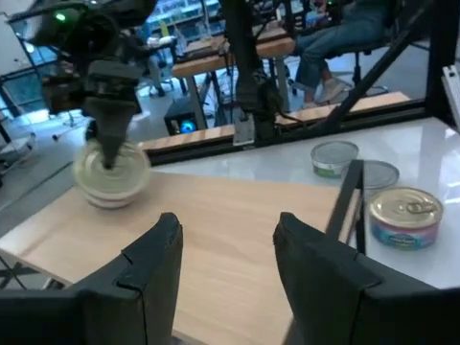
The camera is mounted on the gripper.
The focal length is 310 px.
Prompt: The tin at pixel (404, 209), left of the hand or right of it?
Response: Right

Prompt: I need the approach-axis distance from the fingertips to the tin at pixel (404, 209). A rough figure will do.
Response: Approximately 27 centimeters

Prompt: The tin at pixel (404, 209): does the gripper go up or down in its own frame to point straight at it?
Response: Down

